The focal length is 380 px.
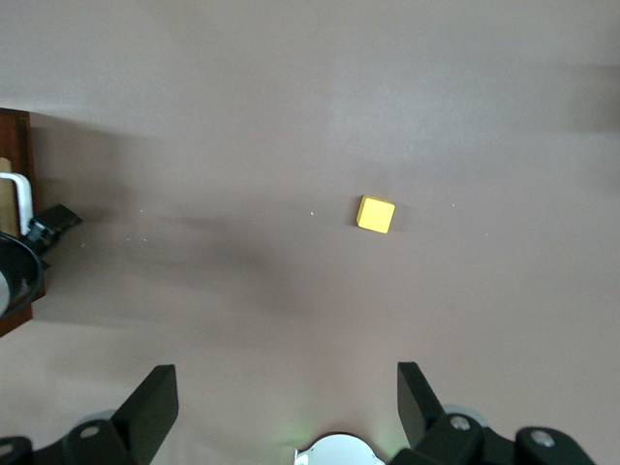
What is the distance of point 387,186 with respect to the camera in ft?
2.14

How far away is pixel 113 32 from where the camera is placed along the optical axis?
62.2 cm

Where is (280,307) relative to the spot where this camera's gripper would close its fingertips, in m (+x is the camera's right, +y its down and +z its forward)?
(-0.050, 0.080, 0.552)

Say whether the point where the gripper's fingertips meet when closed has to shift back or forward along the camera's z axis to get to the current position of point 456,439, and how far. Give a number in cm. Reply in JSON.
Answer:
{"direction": "back", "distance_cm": 6.6}

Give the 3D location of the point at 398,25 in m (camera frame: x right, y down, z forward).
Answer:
(0.137, -0.332, 0.593)

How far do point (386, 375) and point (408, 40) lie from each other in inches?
23.78

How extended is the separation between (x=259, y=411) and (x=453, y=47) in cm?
76.5

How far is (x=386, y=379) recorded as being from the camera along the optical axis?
2.410 feet

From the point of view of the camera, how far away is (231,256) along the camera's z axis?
699mm

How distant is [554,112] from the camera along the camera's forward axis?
1.990 feet

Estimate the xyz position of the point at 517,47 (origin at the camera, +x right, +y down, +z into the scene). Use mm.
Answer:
(326, -295, 589)

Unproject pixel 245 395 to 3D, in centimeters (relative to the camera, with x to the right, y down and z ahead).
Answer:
(-13.7, 33.1, 76.4)

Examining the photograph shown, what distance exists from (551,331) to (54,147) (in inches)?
38.26

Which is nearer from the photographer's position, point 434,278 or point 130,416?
point 130,416

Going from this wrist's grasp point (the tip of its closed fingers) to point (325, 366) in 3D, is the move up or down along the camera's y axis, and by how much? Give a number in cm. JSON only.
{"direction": "down", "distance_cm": 20.2}

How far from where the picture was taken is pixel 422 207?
2.151 ft

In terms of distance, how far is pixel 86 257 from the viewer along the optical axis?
28.27 inches

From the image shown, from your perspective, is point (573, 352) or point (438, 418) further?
point (573, 352)

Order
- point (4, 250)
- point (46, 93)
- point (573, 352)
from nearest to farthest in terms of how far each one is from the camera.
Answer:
point (4, 250)
point (46, 93)
point (573, 352)

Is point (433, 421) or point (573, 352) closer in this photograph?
point (433, 421)

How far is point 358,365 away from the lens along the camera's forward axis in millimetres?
732

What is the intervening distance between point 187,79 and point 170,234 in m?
0.28

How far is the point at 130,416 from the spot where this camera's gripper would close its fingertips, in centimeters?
6.7

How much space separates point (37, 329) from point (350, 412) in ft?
2.17

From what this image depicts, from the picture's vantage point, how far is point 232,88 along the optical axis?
2.072ft

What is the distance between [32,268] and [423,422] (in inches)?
24.76

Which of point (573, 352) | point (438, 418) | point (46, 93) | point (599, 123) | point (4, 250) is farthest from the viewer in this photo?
point (573, 352)
